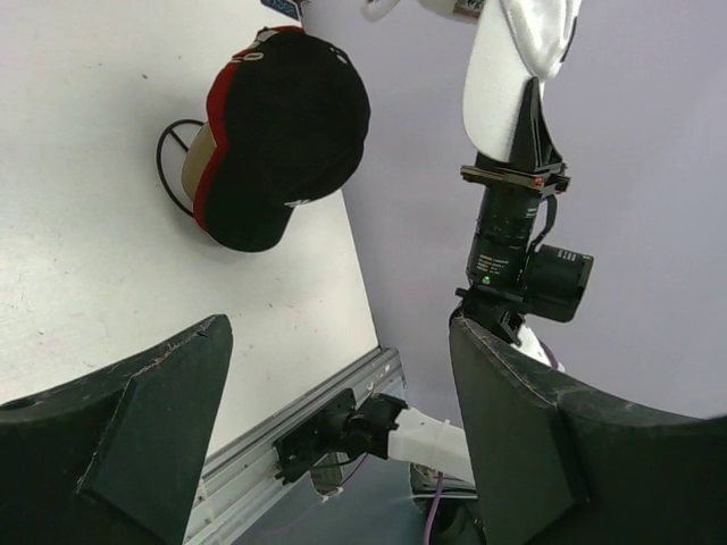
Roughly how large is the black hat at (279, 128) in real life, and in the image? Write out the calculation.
Physical size ≈ 25.2 cm
Edges: (194, 214), (349, 59)
Apparent size = √((349 - 194)² + (214 - 59)²) = 219 px
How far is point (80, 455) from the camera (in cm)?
7.0
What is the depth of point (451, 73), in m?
0.80
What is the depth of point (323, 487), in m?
0.71
